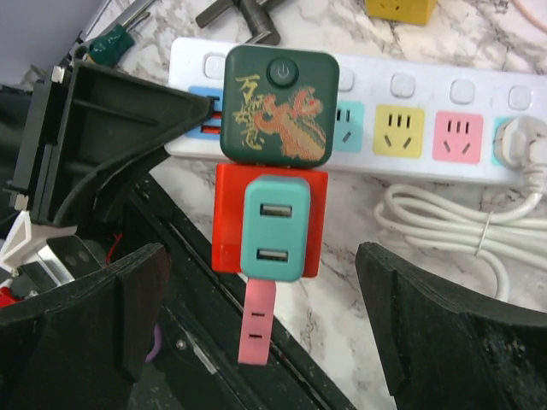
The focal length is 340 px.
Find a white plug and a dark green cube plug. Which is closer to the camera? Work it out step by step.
White plug: pixel (520, 141), depth ≈ 21.8 cm
Dark green cube plug: pixel (277, 107), depth ≈ 16.3 cm
Compare the depths: 16.3 < 21.8
Answer: dark green cube plug
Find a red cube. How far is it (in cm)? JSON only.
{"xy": [227, 221], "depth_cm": 17.5}
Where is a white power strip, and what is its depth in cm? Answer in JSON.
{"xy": [402, 128], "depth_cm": 22.5}
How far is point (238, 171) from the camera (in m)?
0.172
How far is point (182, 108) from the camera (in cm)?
21.1
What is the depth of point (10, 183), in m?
0.194
